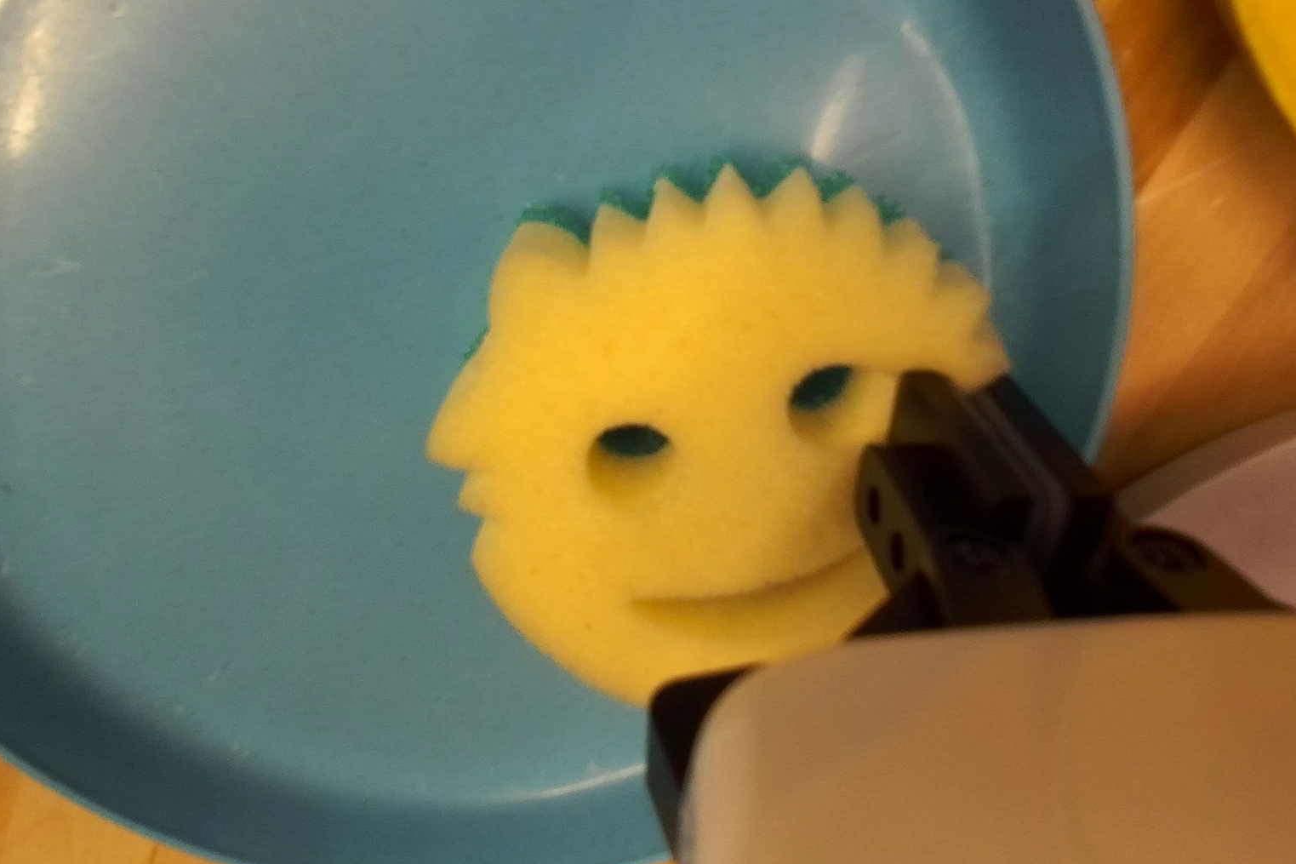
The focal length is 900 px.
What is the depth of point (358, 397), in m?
0.19
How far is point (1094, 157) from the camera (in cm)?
15.7
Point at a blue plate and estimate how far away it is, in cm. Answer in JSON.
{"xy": [149, 208], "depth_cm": 16.7}
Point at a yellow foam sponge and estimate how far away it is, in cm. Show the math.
Pixel: (665, 409)
Opposite edges: (561, 664), (818, 192)
Apparent size = sqrt((818 - 561)**2 + (664 - 192)**2) = 537 px
Real size ~ 9.6 cm
Distance = focal length * real size / apparent size = 900 * 9.6 / 537 = 16.1 cm
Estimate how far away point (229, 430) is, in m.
0.19
